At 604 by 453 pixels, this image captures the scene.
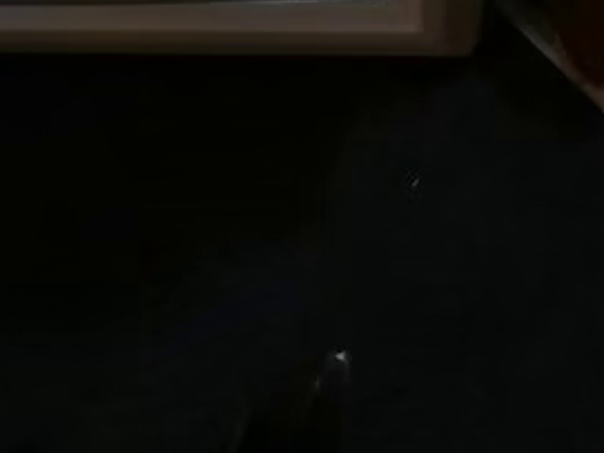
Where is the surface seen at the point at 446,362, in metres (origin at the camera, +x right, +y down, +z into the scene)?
(0.108, 0.101, 0.661)

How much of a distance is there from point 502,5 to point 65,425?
46.1 cm

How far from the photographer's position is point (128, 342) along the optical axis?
692 millimetres

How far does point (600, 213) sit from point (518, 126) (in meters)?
0.093

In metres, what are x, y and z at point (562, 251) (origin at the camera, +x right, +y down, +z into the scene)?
(0.199, 0.019, 0.667)

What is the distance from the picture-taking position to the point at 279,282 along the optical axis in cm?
68.6

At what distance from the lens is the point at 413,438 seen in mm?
654

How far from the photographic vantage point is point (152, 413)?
2.232ft

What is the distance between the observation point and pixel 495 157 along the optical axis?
2.241 feet

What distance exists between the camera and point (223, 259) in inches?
27.31

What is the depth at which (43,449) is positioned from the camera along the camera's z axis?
68.5 centimetres

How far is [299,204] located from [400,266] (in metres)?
0.091

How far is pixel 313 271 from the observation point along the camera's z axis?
68.4cm

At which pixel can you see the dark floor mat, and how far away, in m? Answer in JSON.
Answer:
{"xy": [270, 248], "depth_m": 0.691}

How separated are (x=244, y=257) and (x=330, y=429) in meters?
0.586
